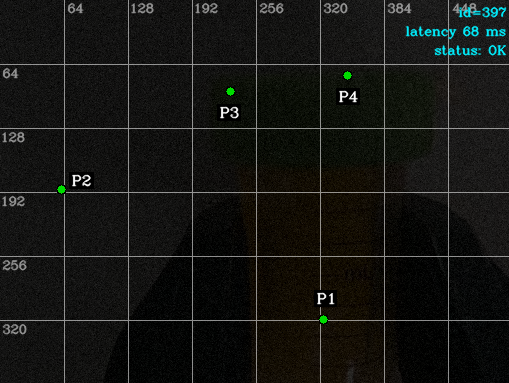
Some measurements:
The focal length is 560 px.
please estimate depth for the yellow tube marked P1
Judging by eye, the yellow tube marked P1 is 8.6 cm from the camera.
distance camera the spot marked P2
The range from the camera to the spot marked P2 is 10.7 cm.
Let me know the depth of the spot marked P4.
In camera coordinates, the spot marked P4 has a depth of 7.5 cm.
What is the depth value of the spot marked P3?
The z-distance from the camera to the spot marked P3 is 7.9 cm.
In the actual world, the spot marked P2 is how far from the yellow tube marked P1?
The actual distance between the spot marked P2 and the yellow tube marked P1 is close to 5.5 cm.
